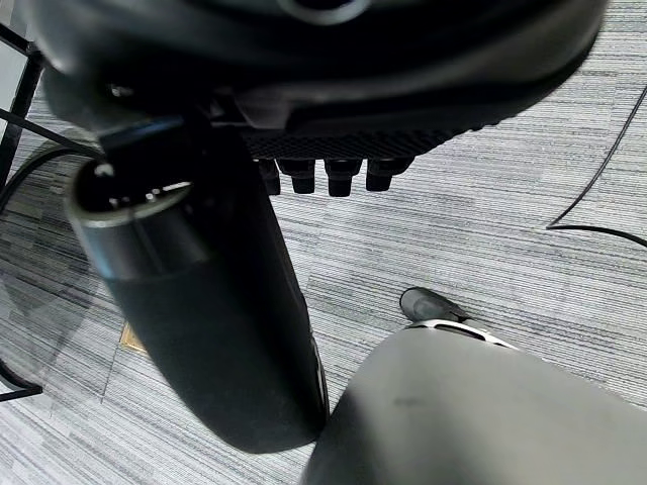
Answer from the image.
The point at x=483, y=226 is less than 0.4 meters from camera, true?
no
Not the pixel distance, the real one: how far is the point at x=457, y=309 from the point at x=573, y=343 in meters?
about 0.187 meters
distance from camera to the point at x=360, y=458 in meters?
about 0.075 meters
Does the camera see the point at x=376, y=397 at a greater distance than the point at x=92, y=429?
no
